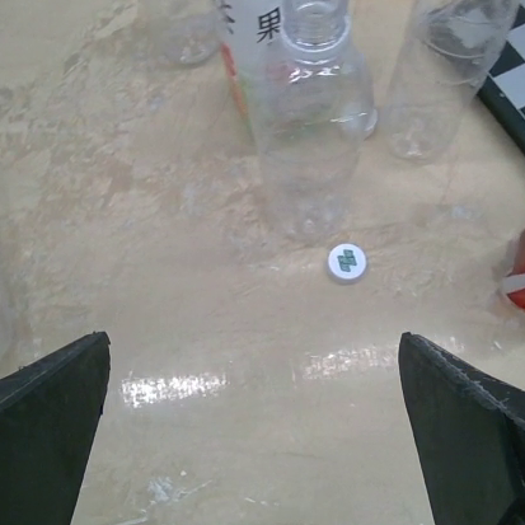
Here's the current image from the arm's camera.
[request] fingertips to the left of the white cap near 346,257? Reply YES or NO.
[reply] YES.
[request] Does a forward translation of 7 cm leave the gripper's fingertips short of the point level with the white cap near 346,257? Reply YES or NO.
[reply] YES.
